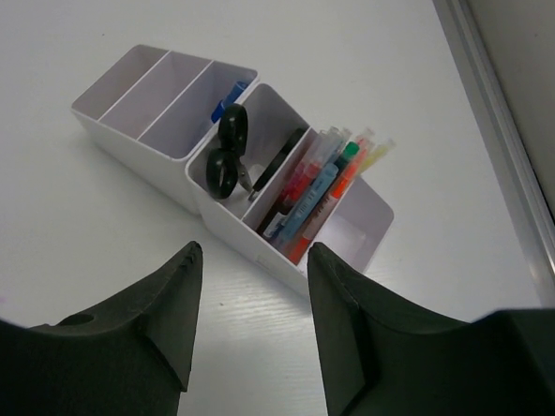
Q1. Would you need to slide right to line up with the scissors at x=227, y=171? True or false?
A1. False

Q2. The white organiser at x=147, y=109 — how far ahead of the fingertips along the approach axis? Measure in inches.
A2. That'd be 8.0 in.

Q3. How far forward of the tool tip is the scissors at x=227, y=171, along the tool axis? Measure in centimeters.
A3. 9.3 cm.

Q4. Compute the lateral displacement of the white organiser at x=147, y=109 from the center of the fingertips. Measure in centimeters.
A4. My estimate is 9.9 cm to the left.

